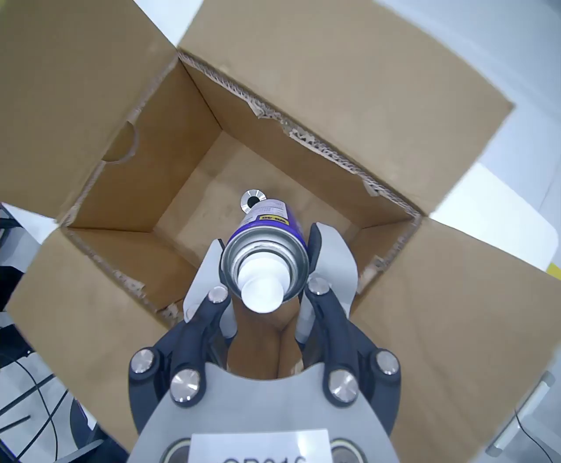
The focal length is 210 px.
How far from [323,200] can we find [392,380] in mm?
305

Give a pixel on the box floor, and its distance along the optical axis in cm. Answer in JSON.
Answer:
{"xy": [206, 205], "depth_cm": 36.7}

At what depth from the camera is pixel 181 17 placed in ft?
1.29

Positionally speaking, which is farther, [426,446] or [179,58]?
[179,58]

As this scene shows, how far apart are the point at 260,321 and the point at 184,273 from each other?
14.1cm

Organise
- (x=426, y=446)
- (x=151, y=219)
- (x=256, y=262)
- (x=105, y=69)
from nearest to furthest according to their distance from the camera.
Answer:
(x=256, y=262) < (x=426, y=446) < (x=105, y=69) < (x=151, y=219)

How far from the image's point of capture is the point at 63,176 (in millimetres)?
209

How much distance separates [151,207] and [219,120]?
174 mm

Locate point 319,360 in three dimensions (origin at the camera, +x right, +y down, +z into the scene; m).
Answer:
(0.015, 0.043, 0.070)

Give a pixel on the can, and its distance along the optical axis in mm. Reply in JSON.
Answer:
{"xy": [264, 250], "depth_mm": 100}

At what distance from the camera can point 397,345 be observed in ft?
0.56

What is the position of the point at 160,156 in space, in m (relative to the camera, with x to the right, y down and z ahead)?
(-0.156, -0.104, 0.287)

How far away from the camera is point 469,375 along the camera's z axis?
0.15 m

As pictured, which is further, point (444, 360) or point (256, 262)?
point (444, 360)

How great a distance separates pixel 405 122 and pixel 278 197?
211 millimetres

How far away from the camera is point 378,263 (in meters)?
0.20

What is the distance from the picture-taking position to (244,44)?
198mm

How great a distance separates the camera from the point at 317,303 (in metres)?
0.08

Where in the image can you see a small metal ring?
(253, 199)

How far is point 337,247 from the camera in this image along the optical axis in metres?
0.10
